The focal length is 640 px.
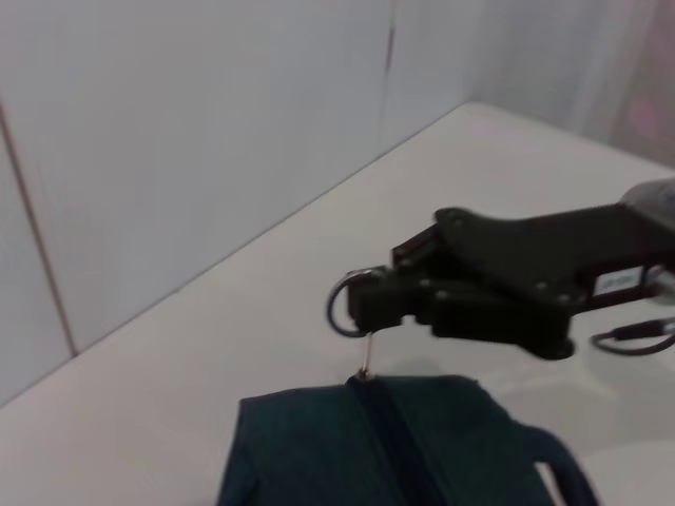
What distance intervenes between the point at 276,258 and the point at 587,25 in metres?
0.817

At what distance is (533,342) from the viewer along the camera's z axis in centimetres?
25.6

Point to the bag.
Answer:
[317,454]

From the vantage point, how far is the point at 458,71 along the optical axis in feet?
2.553

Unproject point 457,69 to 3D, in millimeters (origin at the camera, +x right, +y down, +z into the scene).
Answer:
(151, -224, 772)

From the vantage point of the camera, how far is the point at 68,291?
1.444 ft

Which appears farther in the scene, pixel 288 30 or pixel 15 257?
pixel 288 30

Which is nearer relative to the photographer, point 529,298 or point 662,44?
point 529,298

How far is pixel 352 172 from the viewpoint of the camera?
683 millimetres

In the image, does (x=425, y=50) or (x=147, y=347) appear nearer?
(x=147, y=347)

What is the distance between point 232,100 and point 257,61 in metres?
0.036

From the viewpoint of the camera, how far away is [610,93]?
1.422 metres

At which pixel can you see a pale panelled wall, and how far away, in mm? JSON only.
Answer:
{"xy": [159, 158], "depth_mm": 452}

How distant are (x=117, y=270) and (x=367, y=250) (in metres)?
0.227

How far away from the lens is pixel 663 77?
1.326m

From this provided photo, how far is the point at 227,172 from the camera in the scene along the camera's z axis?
1.695 ft

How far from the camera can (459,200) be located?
0.668 meters

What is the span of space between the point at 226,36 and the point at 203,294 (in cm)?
20.6

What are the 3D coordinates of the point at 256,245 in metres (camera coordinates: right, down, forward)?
(-0.067, -0.010, 0.586)
